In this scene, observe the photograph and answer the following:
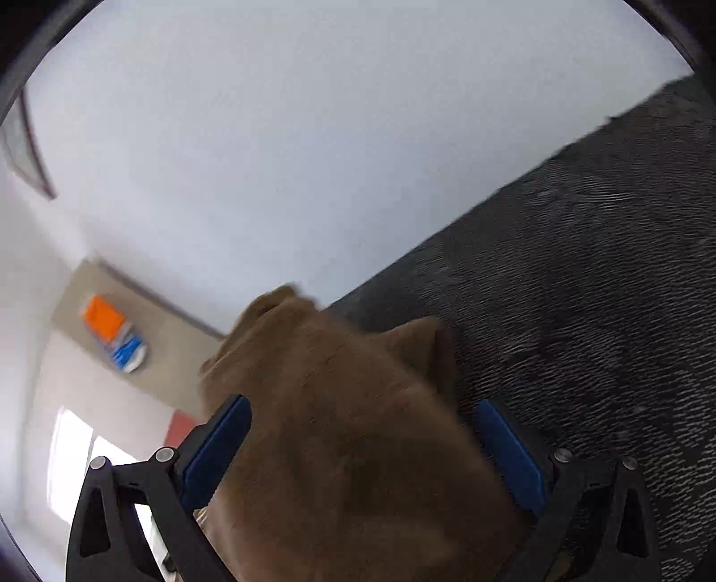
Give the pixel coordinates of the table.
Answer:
[582, 314]

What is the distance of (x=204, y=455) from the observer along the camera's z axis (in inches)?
2.79

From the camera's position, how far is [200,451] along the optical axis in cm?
7.0

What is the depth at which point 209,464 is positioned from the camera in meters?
0.072

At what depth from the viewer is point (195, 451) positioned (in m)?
0.069
